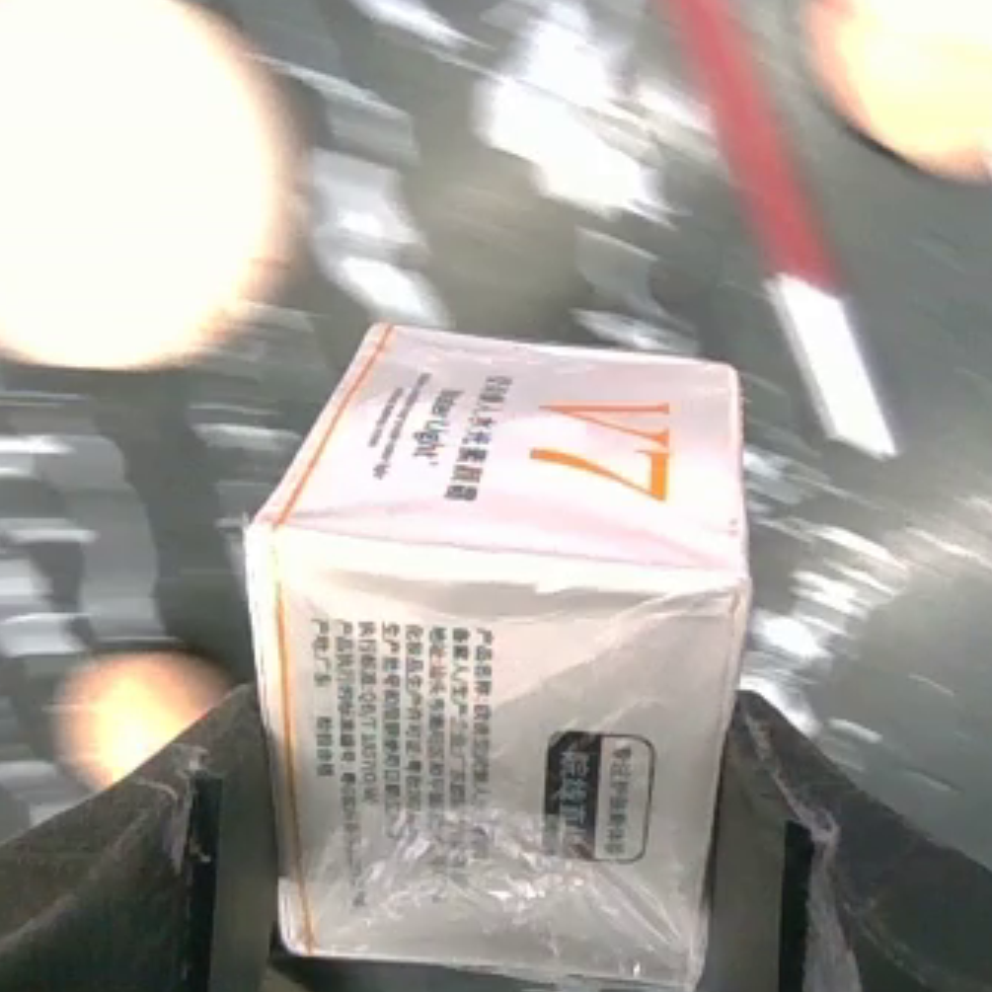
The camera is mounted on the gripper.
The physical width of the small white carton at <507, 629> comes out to 2 inches.
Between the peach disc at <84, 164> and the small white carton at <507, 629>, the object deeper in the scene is the peach disc.
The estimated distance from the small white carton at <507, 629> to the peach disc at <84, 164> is 9 inches.
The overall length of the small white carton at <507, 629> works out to 3 inches.
